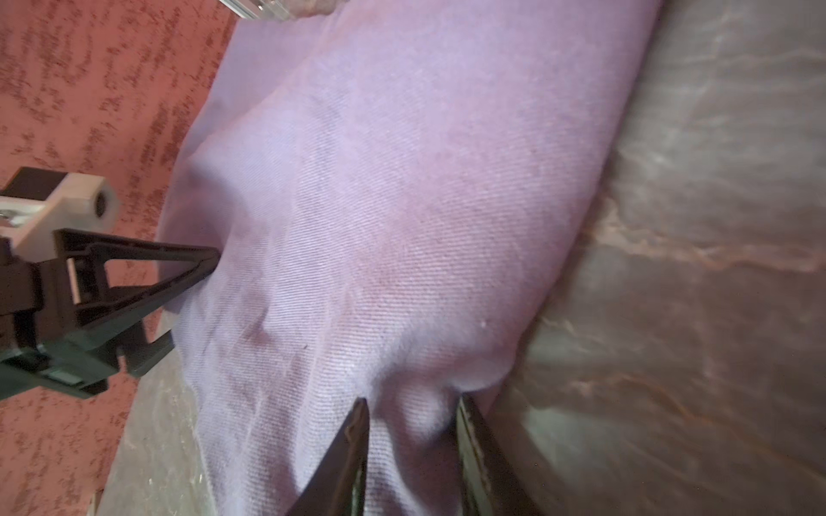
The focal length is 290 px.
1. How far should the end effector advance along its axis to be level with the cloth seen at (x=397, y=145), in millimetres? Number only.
56
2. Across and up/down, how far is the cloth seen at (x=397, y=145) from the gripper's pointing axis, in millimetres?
5 left / 72 up
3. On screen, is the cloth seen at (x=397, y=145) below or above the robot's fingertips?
above
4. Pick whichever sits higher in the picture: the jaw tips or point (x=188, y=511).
the jaw tips
